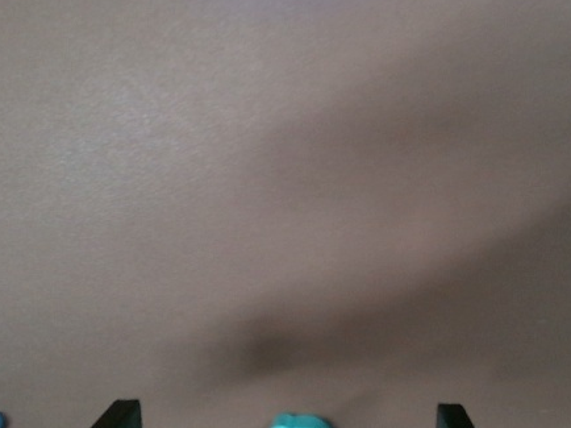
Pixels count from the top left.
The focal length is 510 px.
The camera's distance to the spot at (208, 181) comes out to 18 cm.
Looking through the camera, the spot at (29, 236) is about 19 cm away.
The spot at (208, 181) and the spot at (467, 389) sit about 12 cm from each other.
